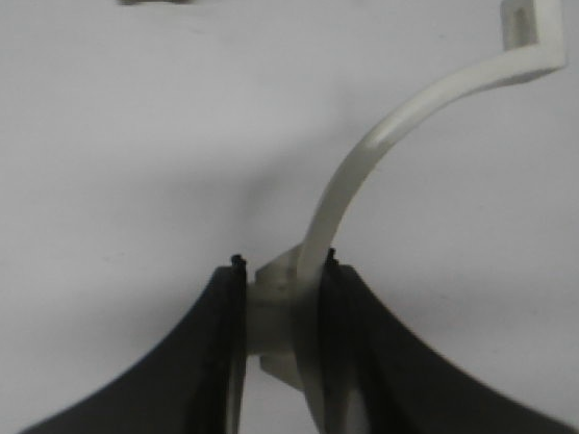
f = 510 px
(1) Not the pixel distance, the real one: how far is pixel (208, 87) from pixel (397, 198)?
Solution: 105 mm
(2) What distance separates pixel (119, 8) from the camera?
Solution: 230 mm
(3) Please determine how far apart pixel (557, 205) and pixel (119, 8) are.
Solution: 233 mm
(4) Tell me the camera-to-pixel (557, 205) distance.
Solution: 260 mm
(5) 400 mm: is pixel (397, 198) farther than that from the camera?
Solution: No
